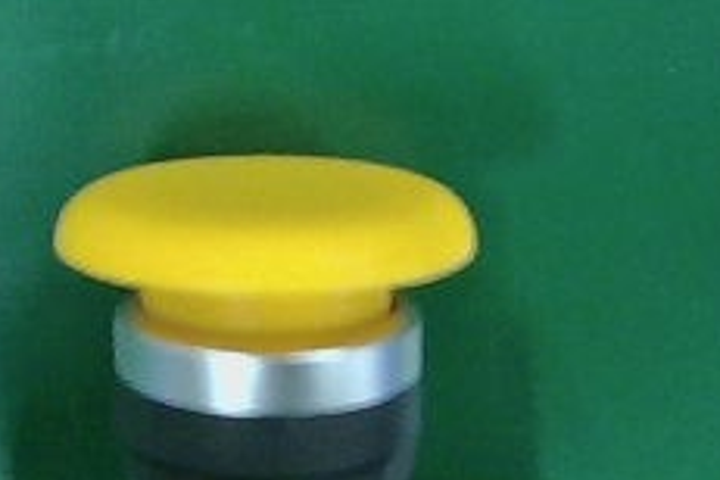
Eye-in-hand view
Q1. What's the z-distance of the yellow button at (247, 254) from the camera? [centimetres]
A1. 14

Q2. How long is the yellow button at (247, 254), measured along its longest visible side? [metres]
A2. 0.04

